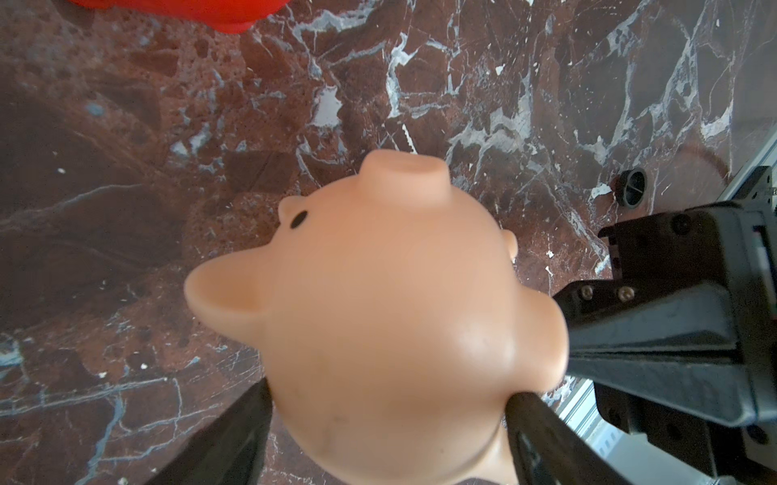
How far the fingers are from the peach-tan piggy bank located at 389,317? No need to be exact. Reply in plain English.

The peach-tan piggy bank located at 389,317 is located 0.04 m from the end effector's fingertips.

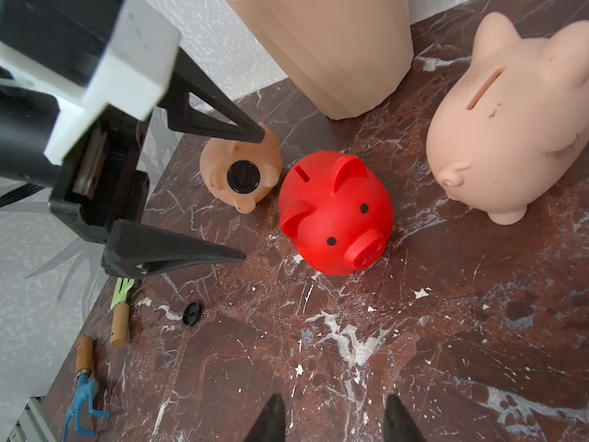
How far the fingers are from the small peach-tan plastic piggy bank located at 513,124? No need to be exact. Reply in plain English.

The small peach-tan plastic piggy bank located at 513,124 is located 0.19 m from the end effector's fingertips.

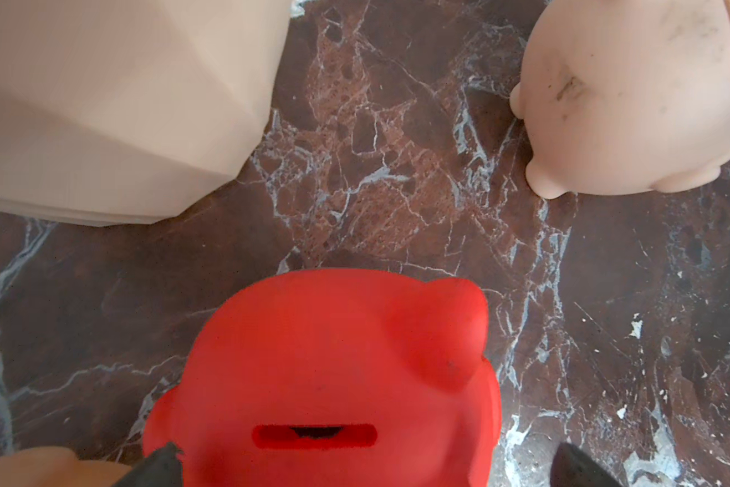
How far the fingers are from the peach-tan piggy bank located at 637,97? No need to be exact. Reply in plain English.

The peach-tan piggy bank located at 637,97 is located 0.18 m from the end effector's fingertips.

